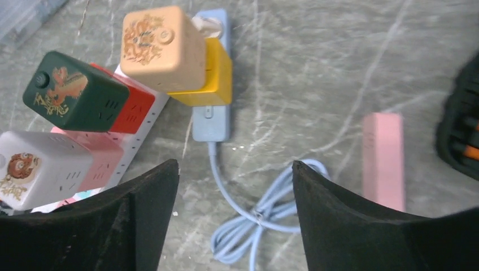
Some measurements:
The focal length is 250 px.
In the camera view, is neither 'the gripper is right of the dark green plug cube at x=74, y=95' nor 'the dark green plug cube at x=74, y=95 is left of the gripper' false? Yes
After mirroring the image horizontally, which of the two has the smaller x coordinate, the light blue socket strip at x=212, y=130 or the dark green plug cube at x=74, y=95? The light blue socket strip
